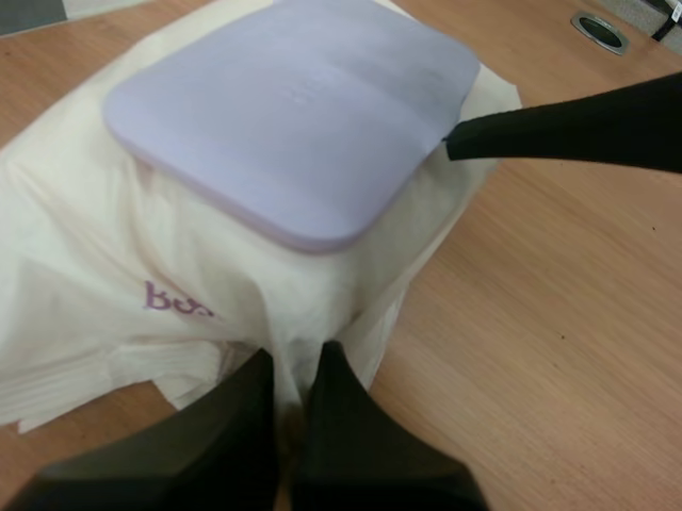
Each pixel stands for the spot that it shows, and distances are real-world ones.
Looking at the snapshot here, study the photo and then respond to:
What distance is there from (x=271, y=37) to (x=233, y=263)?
7.5 centimetres

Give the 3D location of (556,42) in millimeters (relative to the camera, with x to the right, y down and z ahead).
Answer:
(205, -210, 404)

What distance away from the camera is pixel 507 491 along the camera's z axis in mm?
154

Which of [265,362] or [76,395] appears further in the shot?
[76,395]

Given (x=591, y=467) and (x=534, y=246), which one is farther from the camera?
(x=534, y=246)

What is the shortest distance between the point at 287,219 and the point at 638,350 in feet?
0.690

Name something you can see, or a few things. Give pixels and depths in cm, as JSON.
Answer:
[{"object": "pack", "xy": [97, 267], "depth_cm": 12.1}, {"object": "lilac lid", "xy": [293, 106], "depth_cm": 11.4}]

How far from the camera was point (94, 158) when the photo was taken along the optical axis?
4.76 inches

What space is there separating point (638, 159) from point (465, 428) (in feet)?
0.387

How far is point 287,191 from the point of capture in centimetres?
10.1

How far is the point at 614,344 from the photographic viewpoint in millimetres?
211

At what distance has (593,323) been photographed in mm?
214

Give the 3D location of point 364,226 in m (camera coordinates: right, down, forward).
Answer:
(0.004, -0.007, 0.102)

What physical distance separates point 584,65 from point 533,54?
0.207ft

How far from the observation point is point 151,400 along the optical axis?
13.4cm

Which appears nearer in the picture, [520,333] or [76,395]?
[76,395]

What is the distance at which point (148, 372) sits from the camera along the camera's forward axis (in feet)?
0.437

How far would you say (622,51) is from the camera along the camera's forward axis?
0.441m
